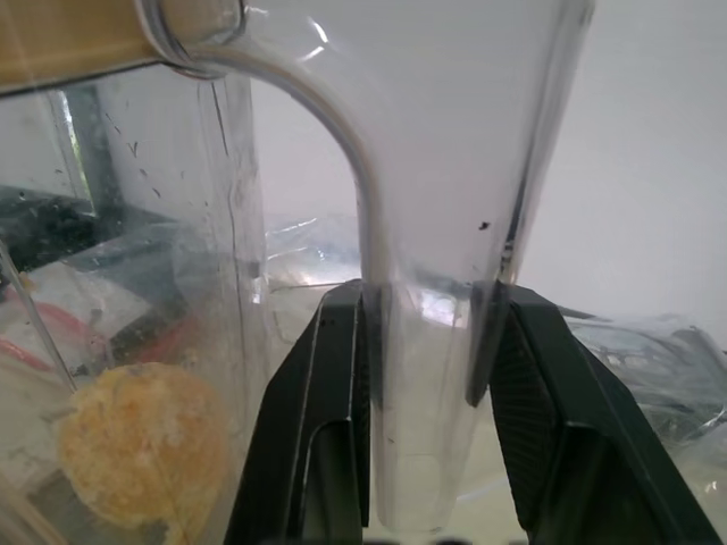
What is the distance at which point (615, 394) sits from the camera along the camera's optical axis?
73 mm

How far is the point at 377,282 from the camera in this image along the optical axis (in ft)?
0.262

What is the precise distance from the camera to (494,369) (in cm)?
7.8

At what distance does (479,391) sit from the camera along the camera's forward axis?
0.088 metres

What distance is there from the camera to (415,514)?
0.115 m

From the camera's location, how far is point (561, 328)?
7.6cm

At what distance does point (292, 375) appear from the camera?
66 mm

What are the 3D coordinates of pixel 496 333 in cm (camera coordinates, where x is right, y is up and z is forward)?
(2.2, -1.0, 7.2)

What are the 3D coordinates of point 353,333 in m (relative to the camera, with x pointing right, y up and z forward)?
(-0.001, -0.010, 0.072)

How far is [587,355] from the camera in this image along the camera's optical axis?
8.0 cm

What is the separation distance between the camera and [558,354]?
2.91 inches

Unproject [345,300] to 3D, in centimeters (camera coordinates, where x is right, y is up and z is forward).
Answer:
(-0.2, -0.5, 7.8)
